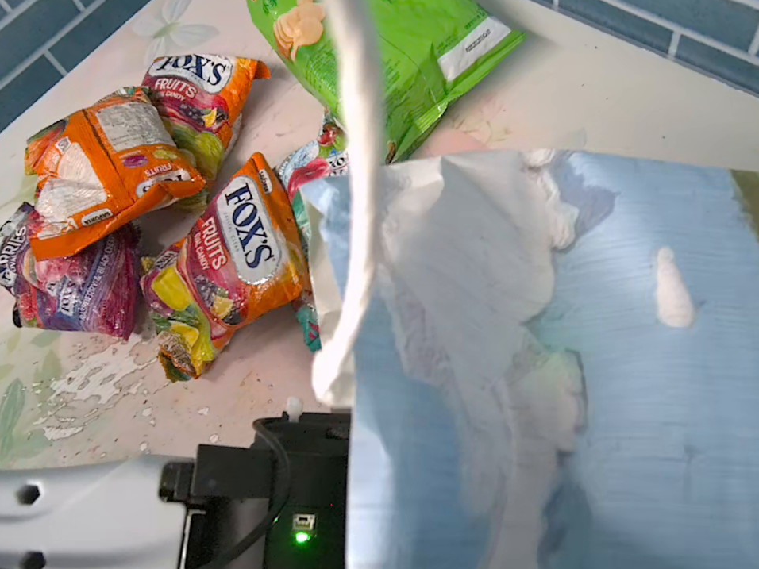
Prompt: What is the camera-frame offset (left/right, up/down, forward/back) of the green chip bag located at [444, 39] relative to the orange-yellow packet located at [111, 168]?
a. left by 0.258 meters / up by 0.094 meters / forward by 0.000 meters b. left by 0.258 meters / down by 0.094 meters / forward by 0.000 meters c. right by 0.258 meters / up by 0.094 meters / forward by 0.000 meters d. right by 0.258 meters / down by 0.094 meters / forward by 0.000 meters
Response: c.

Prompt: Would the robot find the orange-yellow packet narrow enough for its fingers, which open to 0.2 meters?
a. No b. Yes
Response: b.

